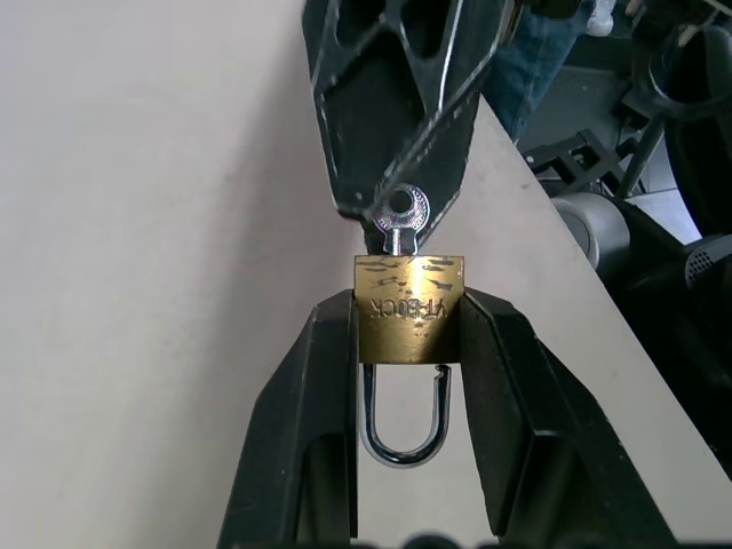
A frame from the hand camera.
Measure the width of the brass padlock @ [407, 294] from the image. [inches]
~0.8 inches

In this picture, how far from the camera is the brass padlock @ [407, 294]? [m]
~0.093 meters

